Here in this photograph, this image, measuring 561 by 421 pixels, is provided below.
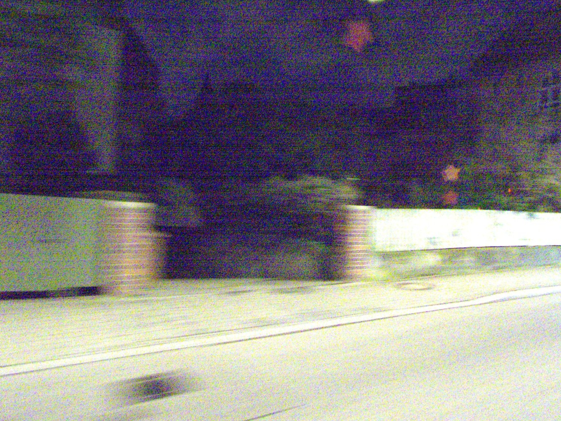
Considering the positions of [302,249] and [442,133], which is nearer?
[302,249]

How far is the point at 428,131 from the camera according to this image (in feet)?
123

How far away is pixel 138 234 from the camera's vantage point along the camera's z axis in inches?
252

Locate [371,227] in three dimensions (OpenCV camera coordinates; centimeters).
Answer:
(202, 36, 898)

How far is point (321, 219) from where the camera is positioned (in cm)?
1016

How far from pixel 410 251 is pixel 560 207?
7687 mm

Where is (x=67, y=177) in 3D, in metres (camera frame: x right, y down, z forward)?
(-8.05, -1.19, 14.58)

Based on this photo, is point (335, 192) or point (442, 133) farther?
point (442, 133)

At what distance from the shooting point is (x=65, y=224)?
19.9 feet

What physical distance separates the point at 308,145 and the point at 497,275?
6.52 metres

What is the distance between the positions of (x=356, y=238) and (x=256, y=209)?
17.0 feet

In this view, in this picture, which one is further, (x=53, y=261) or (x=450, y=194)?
(x=450, y=194)

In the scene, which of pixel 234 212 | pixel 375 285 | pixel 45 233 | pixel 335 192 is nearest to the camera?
pixel 45 233

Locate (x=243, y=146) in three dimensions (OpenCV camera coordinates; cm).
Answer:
(-149, -249, 1605)

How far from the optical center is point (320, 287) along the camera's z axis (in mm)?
7896

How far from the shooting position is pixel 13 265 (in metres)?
5.77

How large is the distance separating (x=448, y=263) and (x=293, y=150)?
6.11m

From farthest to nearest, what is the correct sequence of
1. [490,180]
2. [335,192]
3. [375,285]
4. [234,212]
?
[234,212]
[490,180]
[335,192]
[375,285]

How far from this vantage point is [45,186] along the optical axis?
1376 cm

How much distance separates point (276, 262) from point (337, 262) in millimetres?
3358

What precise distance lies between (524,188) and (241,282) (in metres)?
9.55

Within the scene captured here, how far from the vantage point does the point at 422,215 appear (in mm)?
9877

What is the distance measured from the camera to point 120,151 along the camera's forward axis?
2146 centimetres
